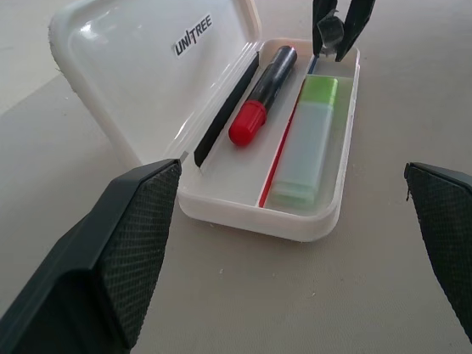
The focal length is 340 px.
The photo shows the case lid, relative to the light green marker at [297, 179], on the left.
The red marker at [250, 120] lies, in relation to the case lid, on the right side of it in the image.
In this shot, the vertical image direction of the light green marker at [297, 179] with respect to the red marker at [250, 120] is down.
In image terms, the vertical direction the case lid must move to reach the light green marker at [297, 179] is down.
